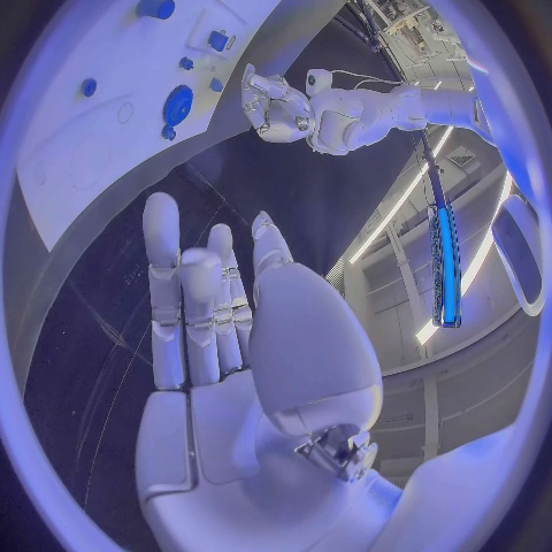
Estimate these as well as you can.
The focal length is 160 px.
1. From this vantage point, how far off is the spot at pixel x=374, y=313?
2.54 metres
2. Depth estimate for the spot at pixel x=353, y=186, please.
1.06 metres
3. What is the distance between the camera and the spot at pixel x=326, y=246?
1.34 metres
4. need distance the spot at pixel x=374, y=313 to the spot at pixel x=353, y=186
2.28 metres
5. Along the viewing direction, how far away is the spot at pixel x=398, y=274?
2.30 metres
